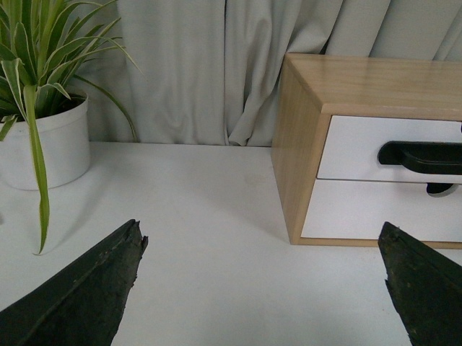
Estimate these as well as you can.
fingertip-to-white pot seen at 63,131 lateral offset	left 26.9 centimetres
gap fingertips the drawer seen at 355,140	24.7 centimetres
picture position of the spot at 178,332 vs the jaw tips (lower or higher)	lower
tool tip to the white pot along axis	33.9 centimetres
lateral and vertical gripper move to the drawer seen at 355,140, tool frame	right 12.4 centimetres; down 5.4 centimetres
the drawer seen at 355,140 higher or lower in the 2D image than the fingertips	higher
